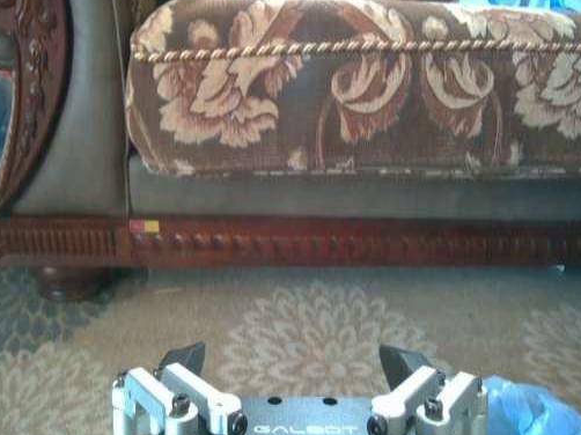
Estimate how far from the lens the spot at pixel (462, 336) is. Roughly 81.9 centimetres.
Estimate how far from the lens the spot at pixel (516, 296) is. Roughly 94.1 centimetres.
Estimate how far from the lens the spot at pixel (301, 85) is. Roughly 61.1 centimetres.
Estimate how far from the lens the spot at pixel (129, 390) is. Roughly 14.3 centimetres.
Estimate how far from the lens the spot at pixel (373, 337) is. Roughly 79.1 centimetres.
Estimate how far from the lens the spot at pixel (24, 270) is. Roughly 83.7 centimetres.
